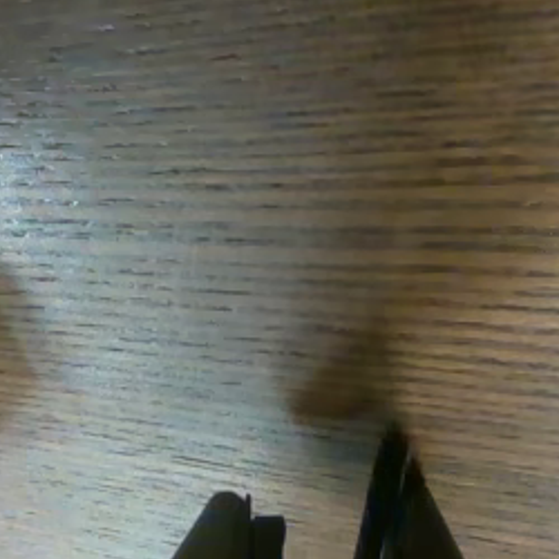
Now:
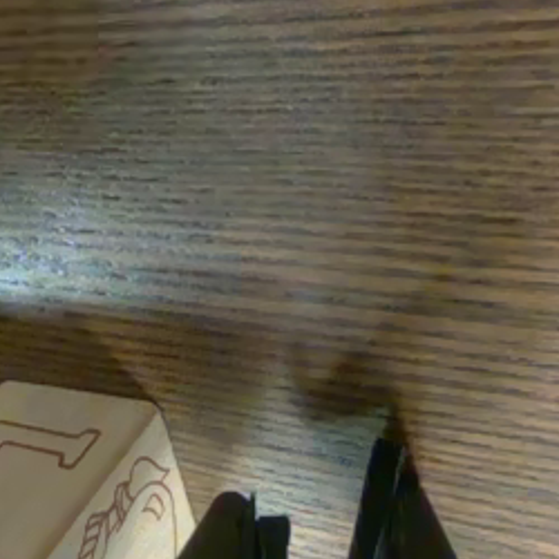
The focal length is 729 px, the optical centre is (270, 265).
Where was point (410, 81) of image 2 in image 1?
out of view
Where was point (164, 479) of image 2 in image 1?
out of view
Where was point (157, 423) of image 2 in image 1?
out of view
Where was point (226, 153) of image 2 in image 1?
out of view
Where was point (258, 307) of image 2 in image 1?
out of view
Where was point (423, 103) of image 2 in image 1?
out of view
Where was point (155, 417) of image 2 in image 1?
out of view
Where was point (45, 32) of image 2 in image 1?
out of view
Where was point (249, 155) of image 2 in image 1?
out of view
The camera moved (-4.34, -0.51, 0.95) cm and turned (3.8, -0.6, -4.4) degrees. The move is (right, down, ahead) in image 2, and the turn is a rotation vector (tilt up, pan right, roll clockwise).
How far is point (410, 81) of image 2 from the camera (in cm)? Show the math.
In image 1: out of view, so can't triangulate
Depth ≈ 6.9 cm
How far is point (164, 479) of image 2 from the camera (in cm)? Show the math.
In image 1: out of view, so can't triangulate
Depth ≈ 10.7 cm
